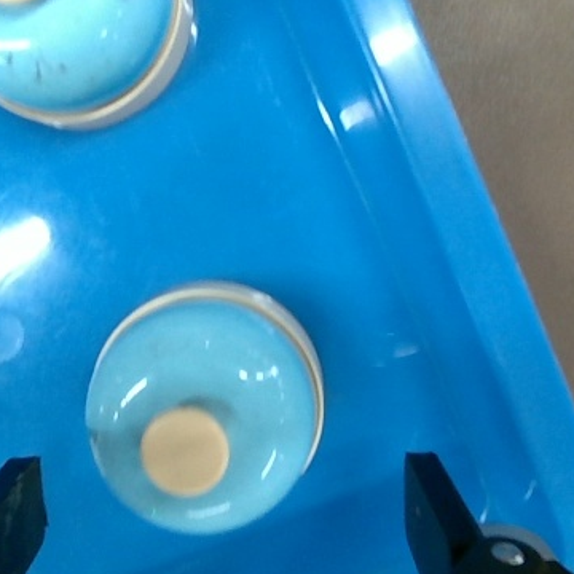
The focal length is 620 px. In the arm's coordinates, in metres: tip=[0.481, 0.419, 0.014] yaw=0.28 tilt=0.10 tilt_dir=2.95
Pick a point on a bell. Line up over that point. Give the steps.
Bell: at (204, 408)
Where the gripper would land: (222, 466)
Error right in the image ~ 0.000 m
Error up in the image ~ 0.024 m
Image right, in the arm's axes = (cos(yaw), sin(yaw)) = (cos(0.28), sin(0.28)) = (0.961, 0.276)
Image up, in the arm's axes = (-sin(yaw), cos(yaw)) = (-0.276, 0.961)
Move = error right * image right + error up * image up = 0.000 * (0.961, 0.276) + 0.024 * (-0.276, 0.961) = (-0.007, 0.023) m
New position = tip + move = (0.481, 0.419) + (-0.007, 0.023) = (0.474, 0.442) m
Length of the move = sqrt((-0.007)**2 + 0.023**2) = 0.024 m
Lined up before the move (within 0.02 m)? 0.024 >= 0.02, so no
